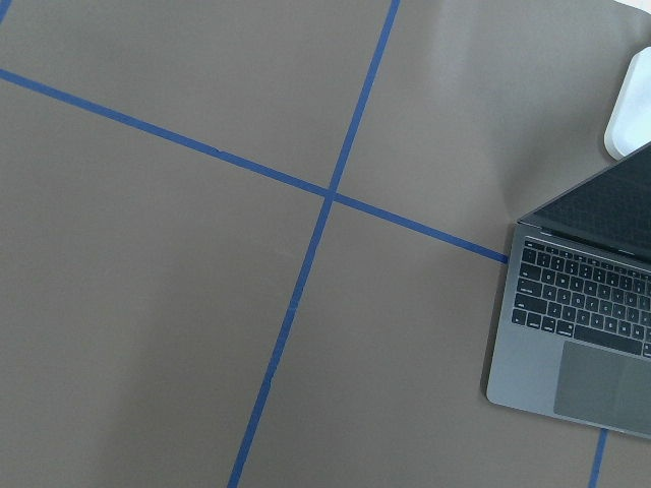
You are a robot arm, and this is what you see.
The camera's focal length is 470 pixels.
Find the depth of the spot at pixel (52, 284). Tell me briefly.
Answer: About 48.0 cm from the camera.
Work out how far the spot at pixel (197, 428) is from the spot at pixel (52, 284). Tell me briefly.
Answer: Close to 20.9 cm.
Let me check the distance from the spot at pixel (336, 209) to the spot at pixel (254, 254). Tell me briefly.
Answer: Just about 10.5 cm.
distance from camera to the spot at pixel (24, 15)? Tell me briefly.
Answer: Somewhere near 51.0 cm.
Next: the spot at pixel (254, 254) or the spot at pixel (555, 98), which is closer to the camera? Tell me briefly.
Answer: It looks like the spot at pixel (254, 254) is nearer.
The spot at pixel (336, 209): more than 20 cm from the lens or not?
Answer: Yes.
